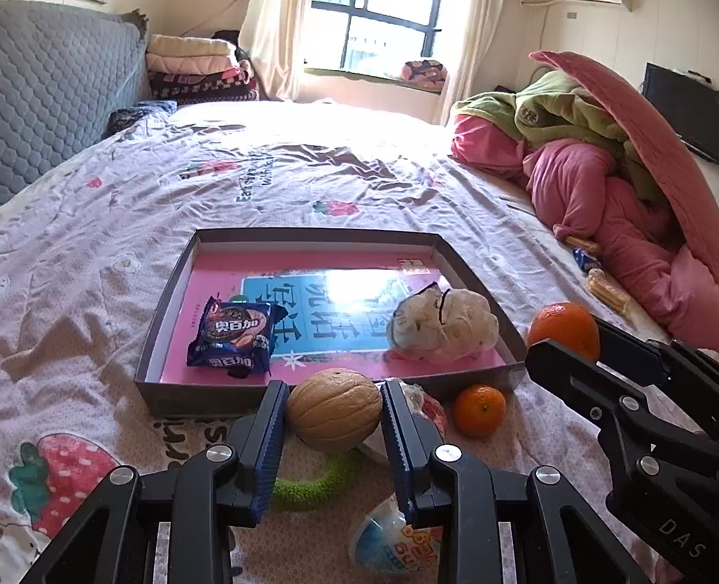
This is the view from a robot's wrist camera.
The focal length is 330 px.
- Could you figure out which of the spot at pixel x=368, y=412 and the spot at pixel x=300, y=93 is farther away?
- the spot at pixel x=300, y=93
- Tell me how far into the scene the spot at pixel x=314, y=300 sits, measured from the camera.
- 32.1 cm
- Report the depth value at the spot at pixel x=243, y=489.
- 6.6 cm
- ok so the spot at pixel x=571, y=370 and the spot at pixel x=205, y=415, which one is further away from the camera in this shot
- the spot at pixel x=205, y=415
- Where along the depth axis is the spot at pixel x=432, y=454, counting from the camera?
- 7.8 cm
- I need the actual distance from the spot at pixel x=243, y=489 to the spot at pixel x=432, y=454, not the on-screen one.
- 4.8 cm
